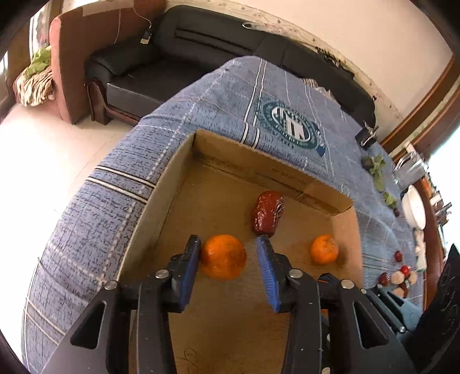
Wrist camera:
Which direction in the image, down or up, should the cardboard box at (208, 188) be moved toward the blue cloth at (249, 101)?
up
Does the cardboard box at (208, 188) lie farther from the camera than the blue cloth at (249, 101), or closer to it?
closer
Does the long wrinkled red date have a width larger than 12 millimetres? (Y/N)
Y
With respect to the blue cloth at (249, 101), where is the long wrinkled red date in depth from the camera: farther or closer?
closer
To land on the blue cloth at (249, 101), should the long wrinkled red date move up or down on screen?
up
